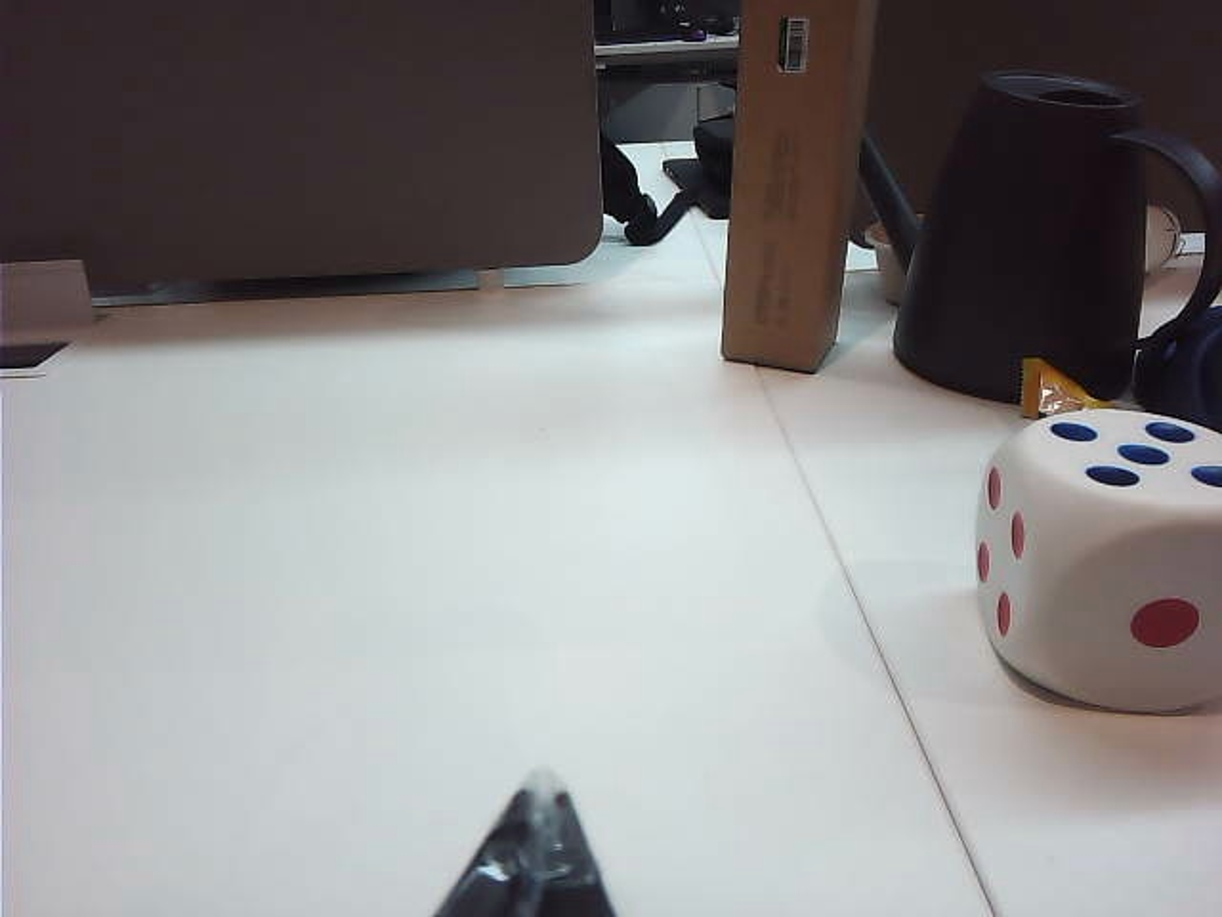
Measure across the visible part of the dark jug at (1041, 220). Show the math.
True span ≈ 17.6 cm
Edges: (1041, 73), (1041, 356)
Apparent span = 356 - 73 = 283 px
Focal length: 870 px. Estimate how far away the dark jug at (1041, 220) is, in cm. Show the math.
Depth = focal length · true span / apparent span = 870 · 17.6 / 283 = 54.1 cm
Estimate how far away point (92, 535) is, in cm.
43.6
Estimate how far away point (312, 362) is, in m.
0.638
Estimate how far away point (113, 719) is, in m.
0.321
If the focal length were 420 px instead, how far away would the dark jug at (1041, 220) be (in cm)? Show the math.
Depth = focal length · true span / apparent span = 420 · 17.6 / 283 = 26.1 cm
